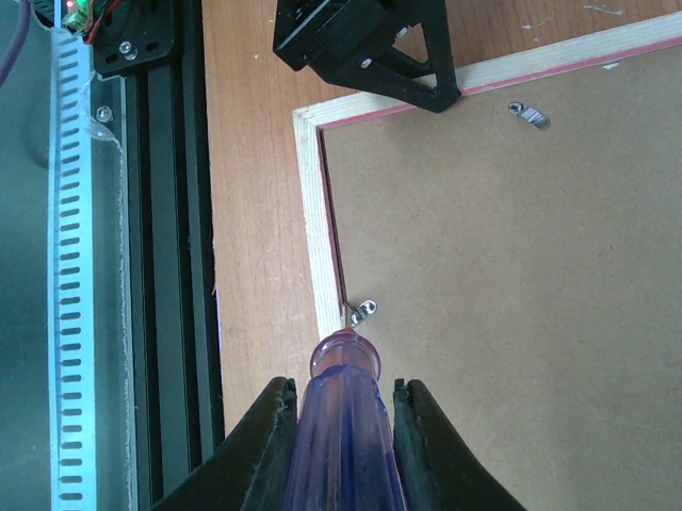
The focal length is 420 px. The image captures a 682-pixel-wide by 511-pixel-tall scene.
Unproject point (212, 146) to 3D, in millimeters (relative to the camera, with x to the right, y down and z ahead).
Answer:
(-89, -75, 290)

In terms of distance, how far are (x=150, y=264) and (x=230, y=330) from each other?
0.078 metres

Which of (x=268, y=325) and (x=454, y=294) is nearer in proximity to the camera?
(x=454, y=294)

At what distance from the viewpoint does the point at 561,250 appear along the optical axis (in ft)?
0.715

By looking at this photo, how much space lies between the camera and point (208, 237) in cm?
28.3

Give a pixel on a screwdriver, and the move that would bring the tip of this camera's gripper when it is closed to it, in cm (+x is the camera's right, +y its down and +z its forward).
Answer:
(341, 447), offset (-0.1, 0.4, -1.7)

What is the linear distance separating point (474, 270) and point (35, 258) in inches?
12.45

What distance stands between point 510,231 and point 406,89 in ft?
0.309

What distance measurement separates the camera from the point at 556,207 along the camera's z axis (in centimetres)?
22.1

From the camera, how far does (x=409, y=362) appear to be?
231 millimetres

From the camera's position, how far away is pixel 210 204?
0.287m

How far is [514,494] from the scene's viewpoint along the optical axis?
21.0 centimetres

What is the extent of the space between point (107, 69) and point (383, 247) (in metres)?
0.248

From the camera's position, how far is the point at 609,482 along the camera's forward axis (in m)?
0.201

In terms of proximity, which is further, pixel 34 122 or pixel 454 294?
pixel 34 122

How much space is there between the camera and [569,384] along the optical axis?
0.210 metres

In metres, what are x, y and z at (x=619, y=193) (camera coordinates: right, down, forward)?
(0.145, -0.031, 0.214)

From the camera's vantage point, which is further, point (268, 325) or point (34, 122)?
point (34, 122)

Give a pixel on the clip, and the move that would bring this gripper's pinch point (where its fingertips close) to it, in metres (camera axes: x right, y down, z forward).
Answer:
(363,311), offset (0.012, 0.001, 0.144)
